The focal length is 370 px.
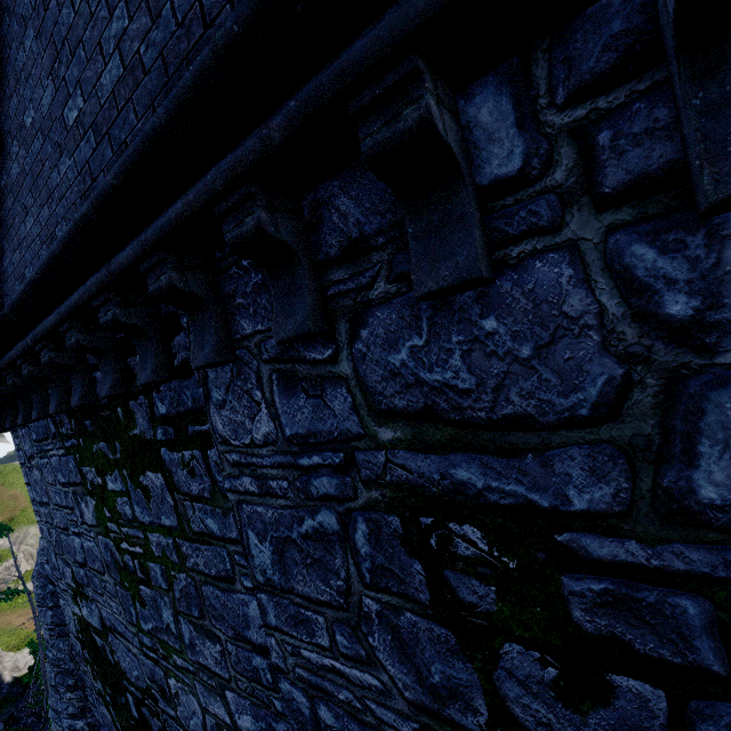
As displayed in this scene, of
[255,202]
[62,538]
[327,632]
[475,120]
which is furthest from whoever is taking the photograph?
[62,538]

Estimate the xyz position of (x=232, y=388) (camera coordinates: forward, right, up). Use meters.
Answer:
(2.94, -1.07, -0.19)

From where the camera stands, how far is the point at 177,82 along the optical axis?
1.89m

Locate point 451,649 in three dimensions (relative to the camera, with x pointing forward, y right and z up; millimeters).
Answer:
(2156, 509, -1674)

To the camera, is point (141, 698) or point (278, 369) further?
point (141, 698)

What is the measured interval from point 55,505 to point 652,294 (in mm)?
9124

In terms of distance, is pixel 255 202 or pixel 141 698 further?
pixel 141 698

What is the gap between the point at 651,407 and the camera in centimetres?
141

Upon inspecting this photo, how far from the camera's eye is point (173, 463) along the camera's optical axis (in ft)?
12.3

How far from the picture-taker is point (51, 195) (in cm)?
306

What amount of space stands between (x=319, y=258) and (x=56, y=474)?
23.0 feet

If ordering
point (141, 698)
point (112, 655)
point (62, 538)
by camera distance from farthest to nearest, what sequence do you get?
point (62, 538), point (112, 655), point (141, 698)

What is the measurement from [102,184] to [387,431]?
246cm

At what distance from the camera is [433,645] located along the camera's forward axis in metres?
2.23

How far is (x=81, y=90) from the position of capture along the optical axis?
2.47 meters

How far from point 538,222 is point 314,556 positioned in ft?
8.53

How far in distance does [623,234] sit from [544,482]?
42.7 inches

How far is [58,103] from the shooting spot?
269cm

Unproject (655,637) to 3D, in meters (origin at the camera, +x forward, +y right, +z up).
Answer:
(1.54, 1.22, -1.15)

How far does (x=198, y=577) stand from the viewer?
12.8ft

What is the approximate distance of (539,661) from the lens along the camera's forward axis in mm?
1854

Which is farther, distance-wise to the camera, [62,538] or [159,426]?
[62,538]

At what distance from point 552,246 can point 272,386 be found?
1958 mm
